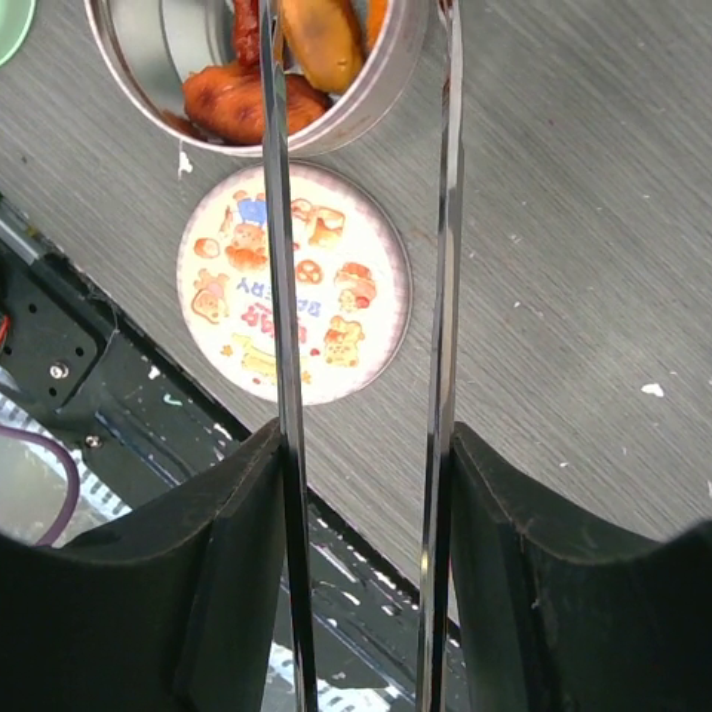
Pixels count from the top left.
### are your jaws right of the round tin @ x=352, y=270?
Yes

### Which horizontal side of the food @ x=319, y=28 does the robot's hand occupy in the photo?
Right

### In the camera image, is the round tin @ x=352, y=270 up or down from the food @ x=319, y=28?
Down

